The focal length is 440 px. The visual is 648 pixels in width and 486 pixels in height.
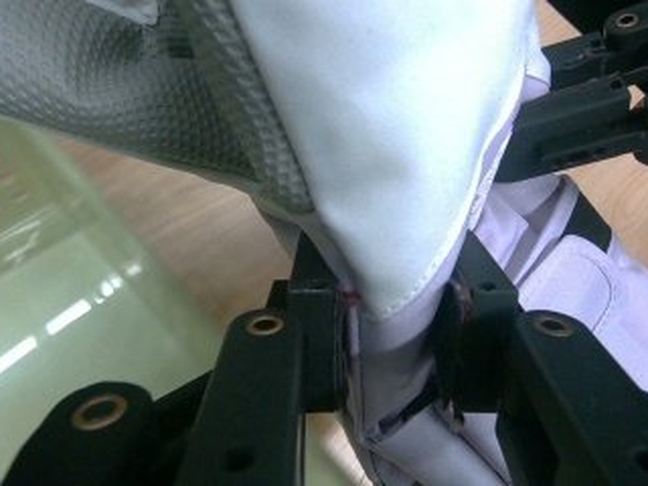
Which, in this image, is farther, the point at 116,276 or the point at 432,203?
the point at 116,276

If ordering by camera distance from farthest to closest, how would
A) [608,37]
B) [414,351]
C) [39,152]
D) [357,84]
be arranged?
[39,152]
[608,37]
[414,351]
[357,84]

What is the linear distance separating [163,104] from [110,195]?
0.208 meters

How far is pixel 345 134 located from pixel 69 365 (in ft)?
0.717

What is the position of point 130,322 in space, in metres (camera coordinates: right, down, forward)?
(-0.103, 0.043, 0.239)

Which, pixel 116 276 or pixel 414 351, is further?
pixel 116 276

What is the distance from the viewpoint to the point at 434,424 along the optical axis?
3.40 inches

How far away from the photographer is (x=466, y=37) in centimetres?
6.8

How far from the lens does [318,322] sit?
7.6 centimetres

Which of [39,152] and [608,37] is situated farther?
[39,152]

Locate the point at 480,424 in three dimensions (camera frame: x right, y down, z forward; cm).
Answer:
(3.1, 3.6, 8.5)

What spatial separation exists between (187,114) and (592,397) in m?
0.076

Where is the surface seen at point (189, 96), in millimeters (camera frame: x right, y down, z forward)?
(-24, -26, 79)

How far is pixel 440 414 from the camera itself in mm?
87

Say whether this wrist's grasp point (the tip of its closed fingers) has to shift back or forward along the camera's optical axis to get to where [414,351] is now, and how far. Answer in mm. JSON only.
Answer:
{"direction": "back", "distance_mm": 27}

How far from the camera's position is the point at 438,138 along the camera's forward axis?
6.9cm

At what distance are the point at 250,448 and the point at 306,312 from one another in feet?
0.097

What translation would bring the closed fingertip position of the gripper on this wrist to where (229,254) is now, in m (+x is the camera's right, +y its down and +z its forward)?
(-0.071, -0.001, 0.154)

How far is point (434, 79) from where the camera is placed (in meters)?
0.066

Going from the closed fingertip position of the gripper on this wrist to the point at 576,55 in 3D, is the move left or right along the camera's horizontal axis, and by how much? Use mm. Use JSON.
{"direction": "right", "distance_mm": 54}

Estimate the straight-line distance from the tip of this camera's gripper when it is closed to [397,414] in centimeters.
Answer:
3.7

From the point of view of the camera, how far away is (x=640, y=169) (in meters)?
0.378

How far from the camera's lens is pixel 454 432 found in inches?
3.43

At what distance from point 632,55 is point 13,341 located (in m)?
0.277

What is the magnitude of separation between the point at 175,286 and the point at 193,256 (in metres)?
0.021

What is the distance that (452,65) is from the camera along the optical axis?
0.068 m

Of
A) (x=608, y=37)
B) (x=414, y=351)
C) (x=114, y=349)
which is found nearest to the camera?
(x=414, y=351)
